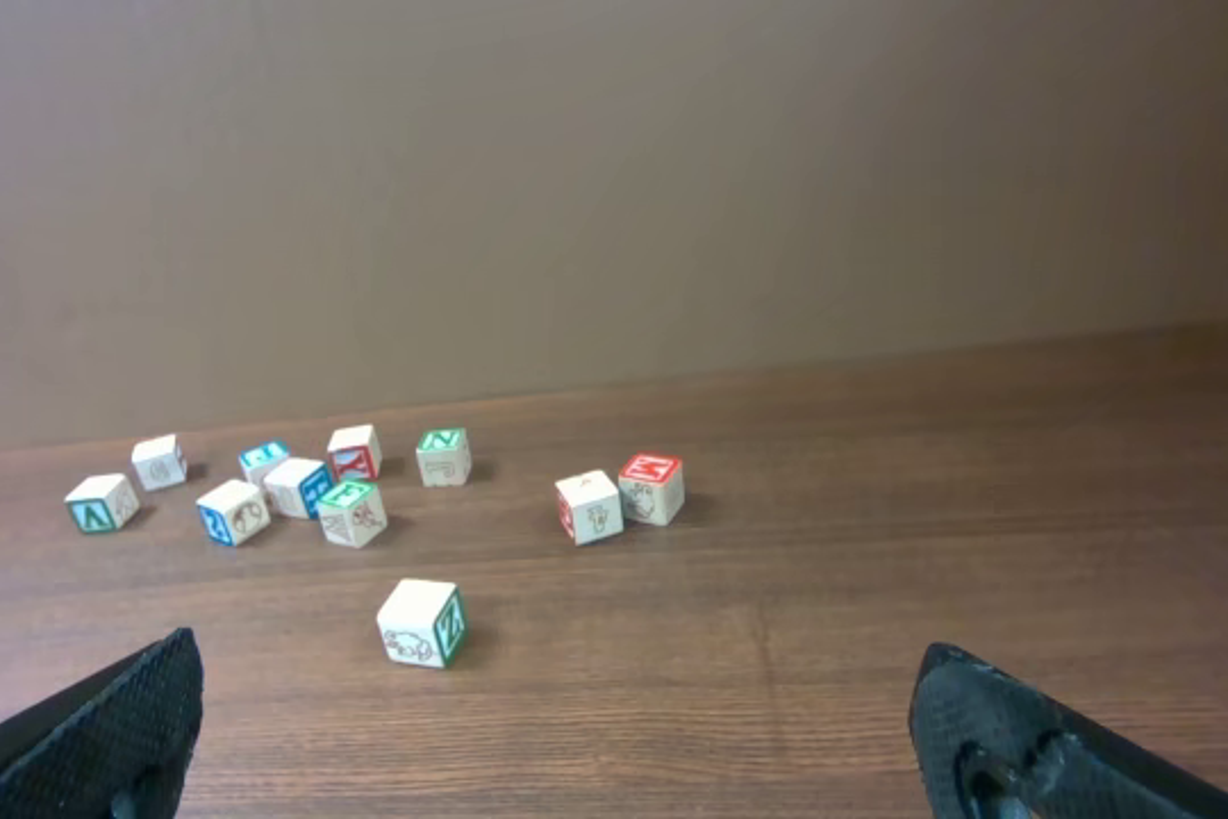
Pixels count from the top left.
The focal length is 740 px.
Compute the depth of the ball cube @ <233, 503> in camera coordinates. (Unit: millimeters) 476 millimeters
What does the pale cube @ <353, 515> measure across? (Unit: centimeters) 4.0 centimeters
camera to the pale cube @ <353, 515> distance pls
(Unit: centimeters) 45.3 centimeters
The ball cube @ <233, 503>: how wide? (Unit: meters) 0.039 meters
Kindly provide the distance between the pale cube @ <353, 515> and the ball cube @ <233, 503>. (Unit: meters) 0.088 meters
